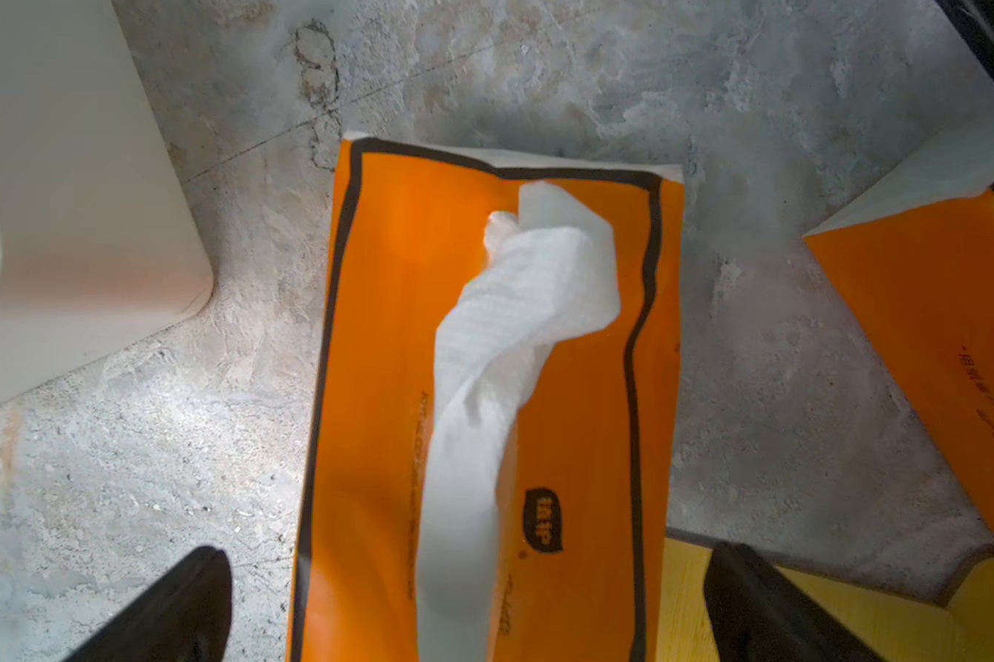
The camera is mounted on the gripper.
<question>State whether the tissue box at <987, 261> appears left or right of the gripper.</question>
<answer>Right</answer>
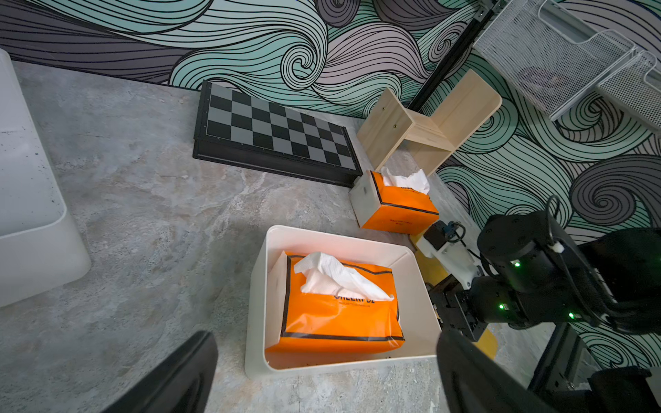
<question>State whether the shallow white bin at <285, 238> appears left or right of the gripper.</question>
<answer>Left</answer>
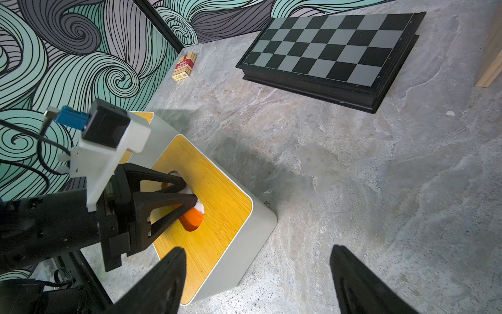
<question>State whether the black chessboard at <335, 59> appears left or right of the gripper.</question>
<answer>Right</answer>
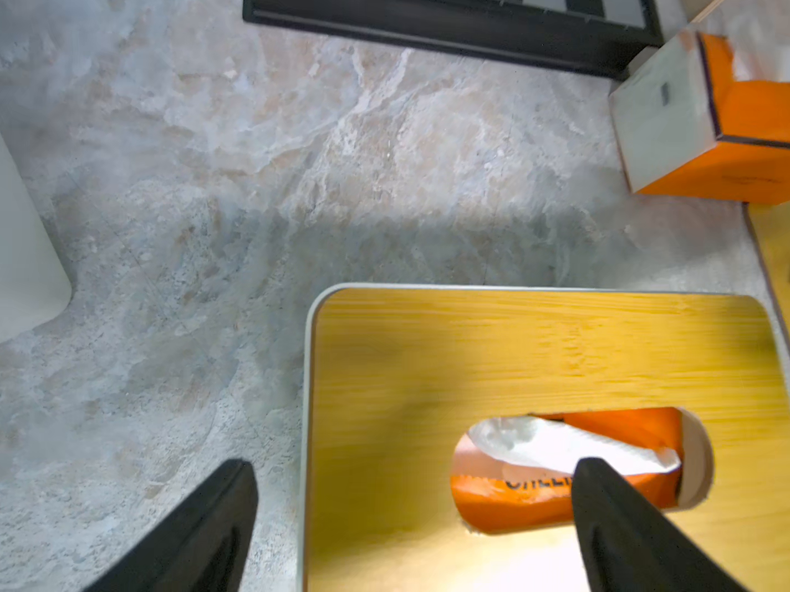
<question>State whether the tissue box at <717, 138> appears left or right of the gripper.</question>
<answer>Right</answer>
